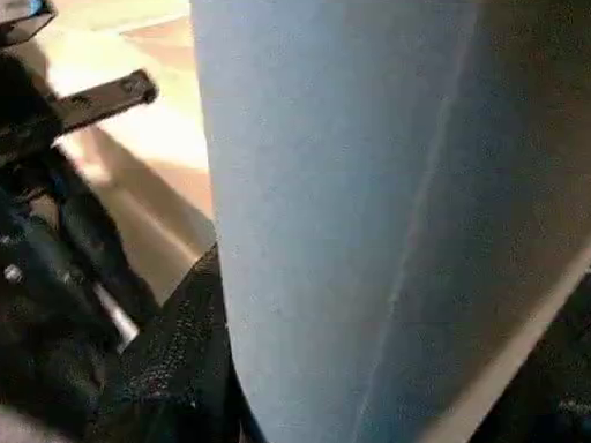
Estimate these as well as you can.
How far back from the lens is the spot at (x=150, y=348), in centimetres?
~7.6 cm

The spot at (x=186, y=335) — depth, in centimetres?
~7.8 cm

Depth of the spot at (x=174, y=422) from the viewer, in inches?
~2.6 in

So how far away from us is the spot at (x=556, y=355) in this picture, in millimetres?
~74 mm

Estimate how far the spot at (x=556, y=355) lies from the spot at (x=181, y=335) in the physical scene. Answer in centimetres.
~6.3 cm

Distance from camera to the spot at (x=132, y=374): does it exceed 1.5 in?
yes

